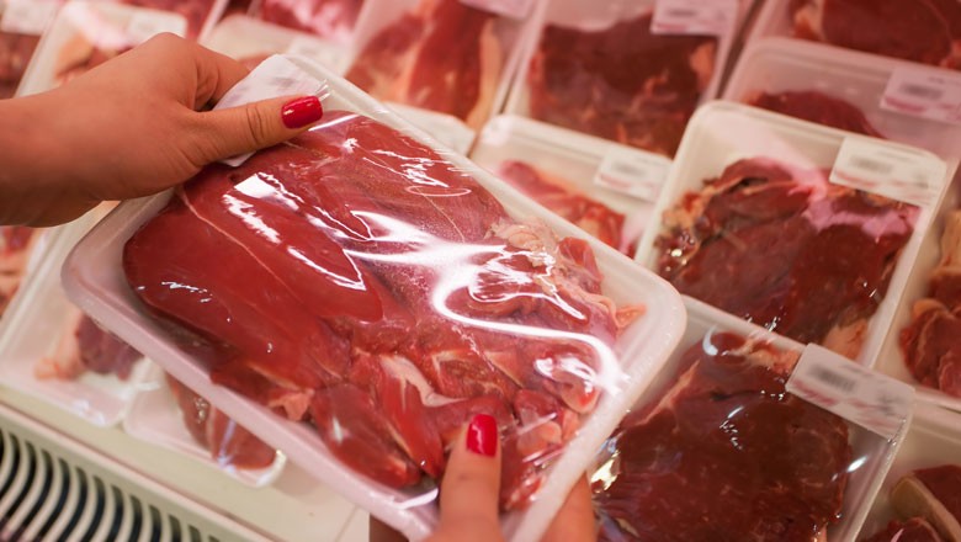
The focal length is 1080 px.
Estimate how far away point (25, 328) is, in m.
0.775
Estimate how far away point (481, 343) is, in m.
0.508
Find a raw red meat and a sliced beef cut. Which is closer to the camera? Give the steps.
Raw red meat: at (382, 301), depth ≈ 51.3 cm
Sliced beef cut: at (621, 83), depth ≈ 78.0 cm
Depths: 51.3 < 78.0
Answer: raw red meat
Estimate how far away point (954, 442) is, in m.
0.601
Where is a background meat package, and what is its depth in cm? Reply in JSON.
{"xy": [807, 154], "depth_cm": 69.2}
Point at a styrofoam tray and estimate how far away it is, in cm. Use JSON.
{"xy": [784, 145], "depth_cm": 69.9}
